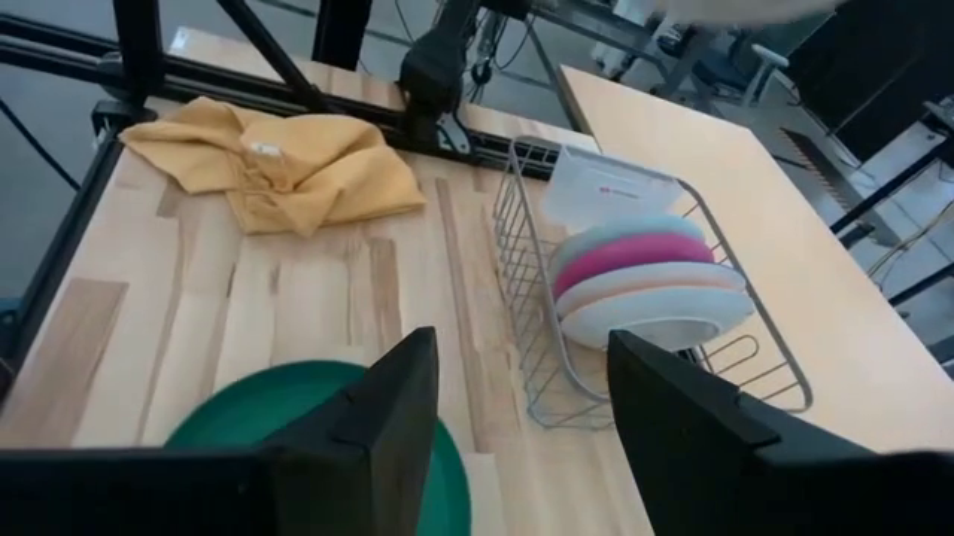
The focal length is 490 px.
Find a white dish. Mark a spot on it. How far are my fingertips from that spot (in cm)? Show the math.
Where the fingertips would meet: at (534, 351), depth ~ 10.9 cm
White dish: at (664, 274), depth ~ 48.4 cm
Ahead = object depth - fingertip depth = 48.4 - 10.9 = 37.5 cm
Right of the fingertips ~ 16.7 cm
Down from the fingertips ~ -1.3 cm
Total distance = sqrt(ahead**2 + right**2 + down**2) = sqrt(37.5**2 + 16.7**2 + (-1.3)**2) = 41.1 cm
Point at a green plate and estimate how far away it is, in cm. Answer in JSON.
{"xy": [273, 395], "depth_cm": 43.0}
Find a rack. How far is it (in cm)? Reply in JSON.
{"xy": [747, 356], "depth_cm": 75.0}
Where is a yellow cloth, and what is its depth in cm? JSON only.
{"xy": [306, 170], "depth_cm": 59.3}
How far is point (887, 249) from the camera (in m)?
3.17
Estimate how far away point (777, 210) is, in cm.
122.2
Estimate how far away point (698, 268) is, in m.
0.49
